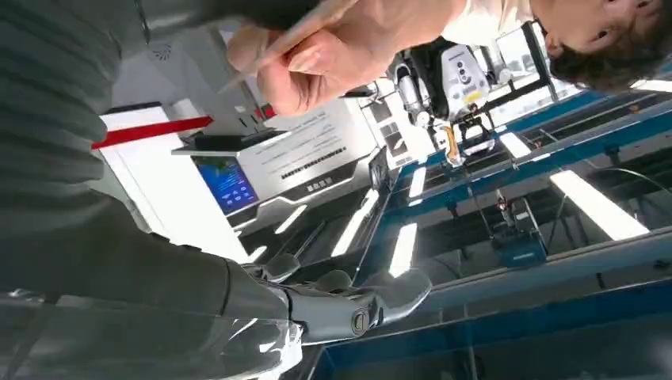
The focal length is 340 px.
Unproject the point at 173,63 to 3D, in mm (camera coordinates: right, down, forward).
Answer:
(-669, -528, 1392)

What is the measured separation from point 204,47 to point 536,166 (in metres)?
3.711

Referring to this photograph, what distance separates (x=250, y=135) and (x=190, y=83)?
318 mm

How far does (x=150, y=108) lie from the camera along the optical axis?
352.7 centimetres

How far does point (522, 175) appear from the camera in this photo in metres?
3.900

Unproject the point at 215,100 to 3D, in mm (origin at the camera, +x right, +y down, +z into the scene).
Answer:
(-499, -382, 1412)

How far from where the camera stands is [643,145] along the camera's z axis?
3.404m

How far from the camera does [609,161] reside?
11.593ft

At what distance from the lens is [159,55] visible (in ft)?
4.579

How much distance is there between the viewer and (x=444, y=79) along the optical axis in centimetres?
191.7

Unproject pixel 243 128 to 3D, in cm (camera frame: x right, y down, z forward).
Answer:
(-39.2, -27.0, 144.5)

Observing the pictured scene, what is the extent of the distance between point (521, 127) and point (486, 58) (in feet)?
13.483

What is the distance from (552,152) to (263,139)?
3515 millimetres

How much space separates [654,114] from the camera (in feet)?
11.339

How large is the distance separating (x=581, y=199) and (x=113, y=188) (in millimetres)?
3872

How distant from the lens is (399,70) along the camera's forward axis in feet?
6.465

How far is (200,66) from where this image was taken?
1375 millimetres

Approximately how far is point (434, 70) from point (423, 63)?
0.079 meters
